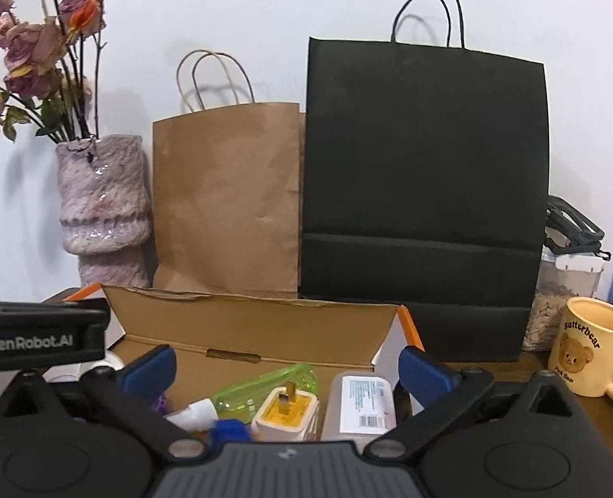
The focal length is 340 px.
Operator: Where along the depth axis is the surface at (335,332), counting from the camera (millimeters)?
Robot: 315 millimeters.
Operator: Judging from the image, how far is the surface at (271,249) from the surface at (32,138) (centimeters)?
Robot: 54.5 centimeters.
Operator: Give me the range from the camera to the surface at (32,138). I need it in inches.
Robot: 18.9 inches.
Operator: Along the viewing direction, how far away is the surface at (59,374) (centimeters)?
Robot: 23.6 centimeters.
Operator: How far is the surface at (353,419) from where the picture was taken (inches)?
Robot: 6.4 inches.
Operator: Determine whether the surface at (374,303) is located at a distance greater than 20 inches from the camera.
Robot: No.
